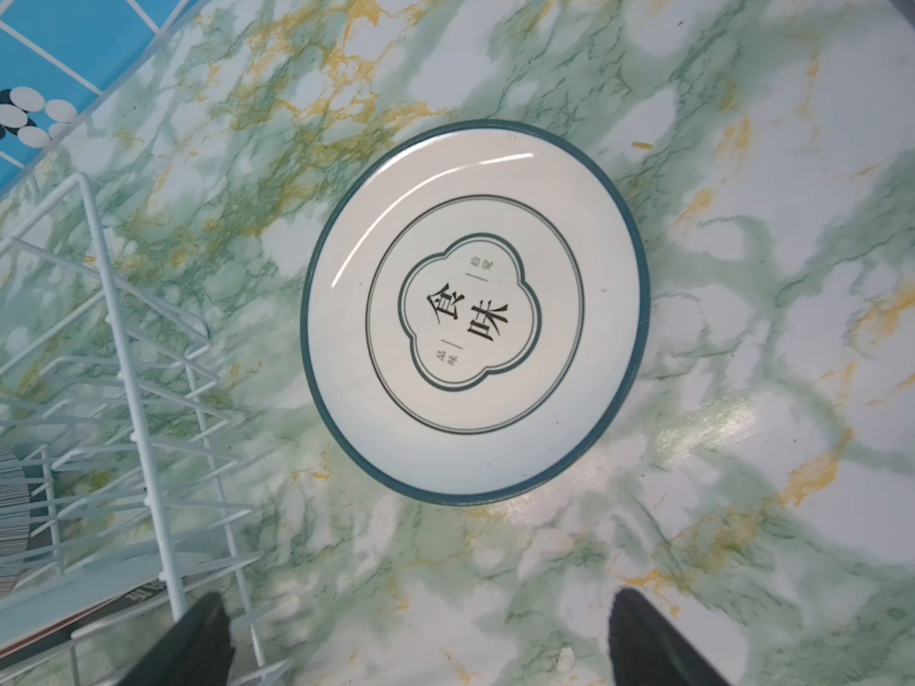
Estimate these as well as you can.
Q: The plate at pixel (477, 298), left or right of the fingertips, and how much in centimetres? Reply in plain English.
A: Measured left/right from the fingertips, the plate at pixel (477, 298) sits 3.3 cm right.
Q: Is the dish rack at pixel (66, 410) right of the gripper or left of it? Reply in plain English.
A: With respect to the fingers, the dish rack is located on the left.
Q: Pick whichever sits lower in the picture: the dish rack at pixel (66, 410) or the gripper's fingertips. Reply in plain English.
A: The gripper's fingertips are lower in the picture.
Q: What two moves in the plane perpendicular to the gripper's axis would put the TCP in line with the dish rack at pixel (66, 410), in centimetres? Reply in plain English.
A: The in-plane displacement from the gripper axis to the dish rack at pixel (66, 410) amounts to 27.6 cm left and 13.4 cm down.
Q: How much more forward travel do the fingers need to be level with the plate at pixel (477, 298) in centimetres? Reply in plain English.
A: Counting only the direction the gripper points, the plate at pixel (477, 298) is ahead of the jaw tips by 16.7 cm.
